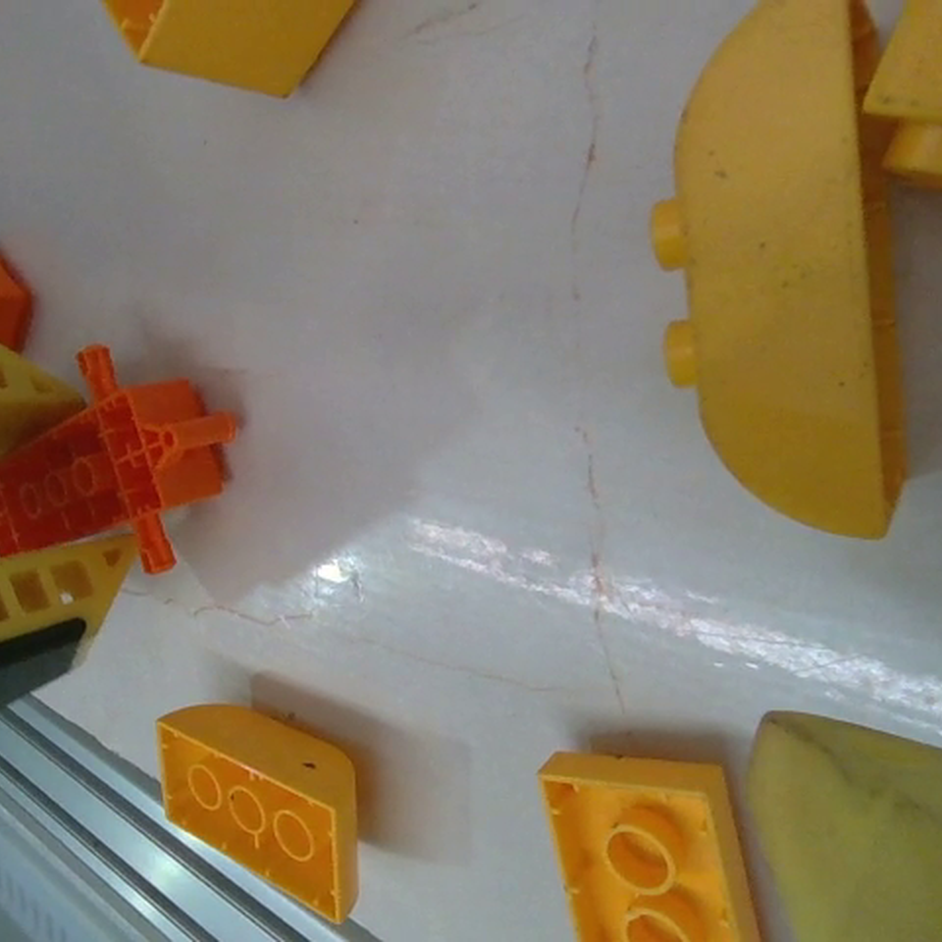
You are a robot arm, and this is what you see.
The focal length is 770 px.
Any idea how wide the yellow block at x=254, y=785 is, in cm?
I'd estimate 3.8 cm.
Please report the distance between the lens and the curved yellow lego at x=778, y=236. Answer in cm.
I'd say 8.8 cm.
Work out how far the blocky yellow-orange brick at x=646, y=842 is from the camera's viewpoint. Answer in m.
Depth: 0.139 m.
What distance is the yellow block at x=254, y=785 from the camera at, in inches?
Roughly 7.5 in from the viewpoint.
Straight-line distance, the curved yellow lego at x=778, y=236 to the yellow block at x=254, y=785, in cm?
It's about 16.5 cm.
